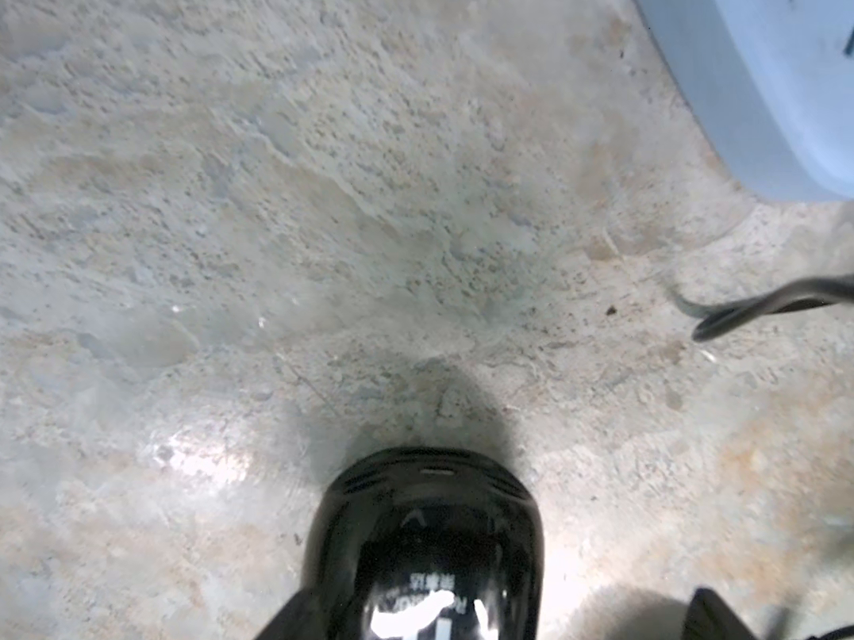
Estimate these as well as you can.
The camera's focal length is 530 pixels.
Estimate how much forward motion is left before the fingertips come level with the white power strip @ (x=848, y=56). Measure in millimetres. 56 millimetres
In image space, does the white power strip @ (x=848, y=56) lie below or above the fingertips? Above
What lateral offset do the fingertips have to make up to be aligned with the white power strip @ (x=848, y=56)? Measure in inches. Right by 2.8 inches
